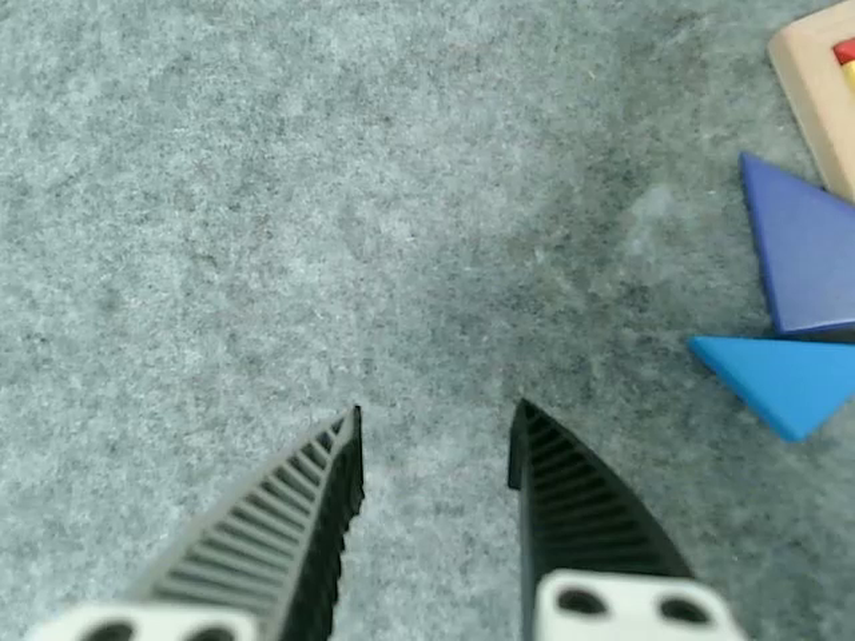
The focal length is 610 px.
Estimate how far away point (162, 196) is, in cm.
15.8
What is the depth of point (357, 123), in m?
0.154
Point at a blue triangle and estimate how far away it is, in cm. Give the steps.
Pixel: (791, 381)
Edges: (769, 422), (773, 341)
Span in the image = sqrt((773 - 769)^2 + (422 - 341)^2) = 81 px
Actual span: about 1.7 cm
Distance = focal length * actual span / span in the image = 610 * 1.7 / 81 = 12.8 cm
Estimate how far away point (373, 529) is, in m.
0.150
